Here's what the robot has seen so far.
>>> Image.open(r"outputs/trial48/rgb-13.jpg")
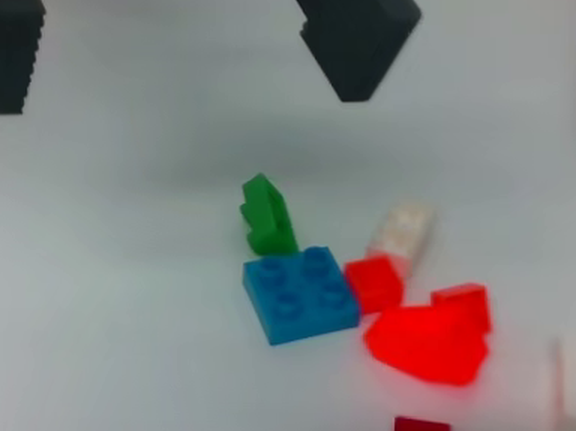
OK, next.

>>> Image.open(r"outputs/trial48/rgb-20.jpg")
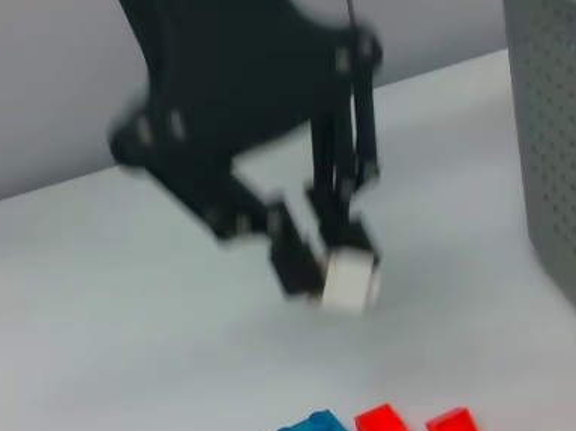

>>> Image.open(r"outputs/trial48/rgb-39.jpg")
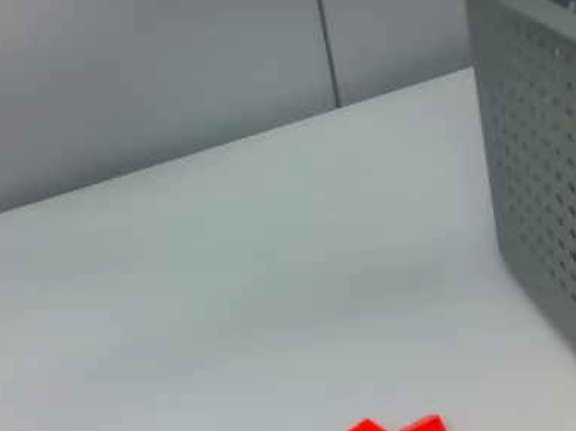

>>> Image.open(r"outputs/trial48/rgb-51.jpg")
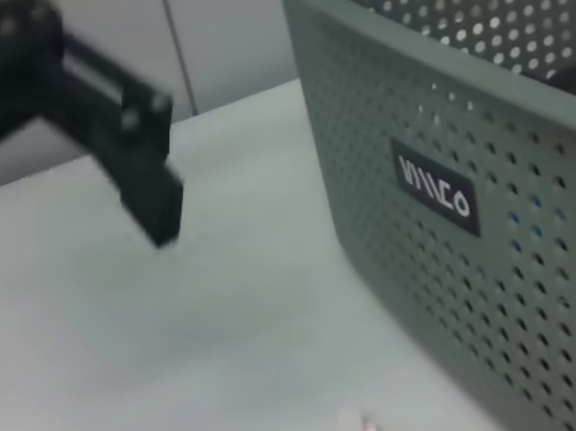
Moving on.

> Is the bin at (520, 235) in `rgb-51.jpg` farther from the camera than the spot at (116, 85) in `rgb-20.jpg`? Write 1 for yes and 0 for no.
0
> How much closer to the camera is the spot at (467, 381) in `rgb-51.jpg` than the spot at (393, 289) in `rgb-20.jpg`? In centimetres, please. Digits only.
10
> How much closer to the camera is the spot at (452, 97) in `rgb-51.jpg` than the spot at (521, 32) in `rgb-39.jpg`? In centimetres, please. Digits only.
6
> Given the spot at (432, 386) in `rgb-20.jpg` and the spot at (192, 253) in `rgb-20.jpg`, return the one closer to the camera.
spot at (432, 386) in `rgb-20.jpg`
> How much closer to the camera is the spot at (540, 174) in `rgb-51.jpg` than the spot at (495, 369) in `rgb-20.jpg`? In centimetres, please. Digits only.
14
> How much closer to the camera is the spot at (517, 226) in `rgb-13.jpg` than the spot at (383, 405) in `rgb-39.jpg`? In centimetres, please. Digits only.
6
